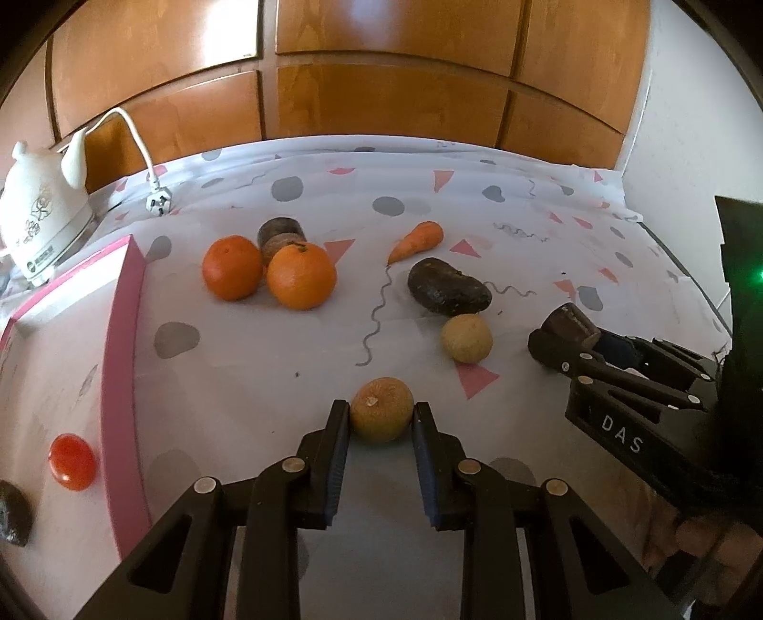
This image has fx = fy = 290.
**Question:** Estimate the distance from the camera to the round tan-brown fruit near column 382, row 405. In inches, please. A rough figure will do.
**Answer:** 4 inches

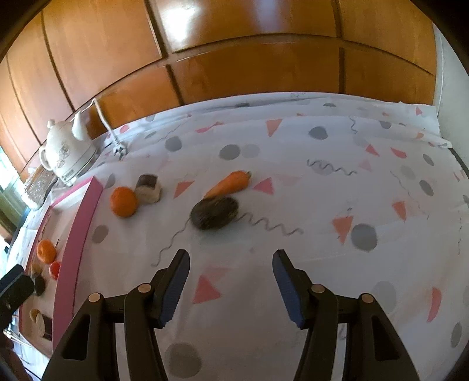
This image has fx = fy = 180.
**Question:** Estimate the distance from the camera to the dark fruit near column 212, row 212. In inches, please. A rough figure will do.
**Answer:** 6 inches

